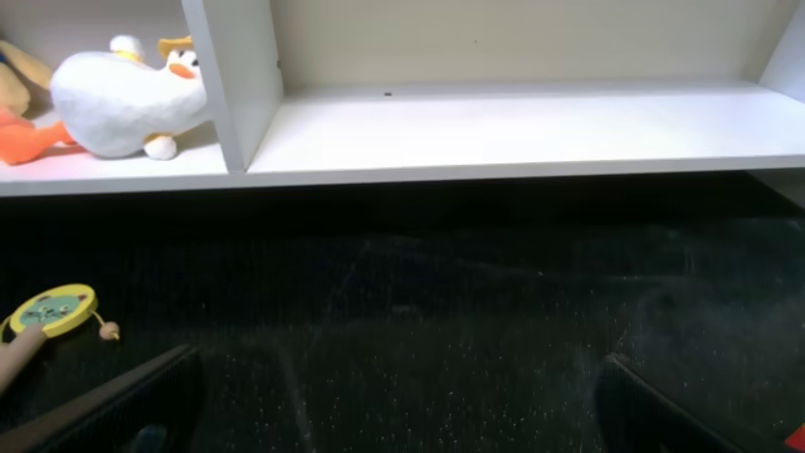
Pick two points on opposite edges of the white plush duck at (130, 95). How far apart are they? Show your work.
Real size: about 8.6 cm
Opposite edges: (130, 37), (130, 154)
Size in the image = 154 - 37 = 117 px
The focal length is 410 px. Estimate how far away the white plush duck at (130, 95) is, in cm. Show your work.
Distance from the camera = focal length * real size / size in the image = 410 * 8.6 / 117 = 30.1 cm
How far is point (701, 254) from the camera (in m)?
0.36
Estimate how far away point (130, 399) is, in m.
0.07
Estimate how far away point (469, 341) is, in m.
0.29
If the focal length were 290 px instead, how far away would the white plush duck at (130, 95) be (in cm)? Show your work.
Distance from the camera = focal length * real size / size in the image = 290 * 8.6 / 117 = 21.3 cm
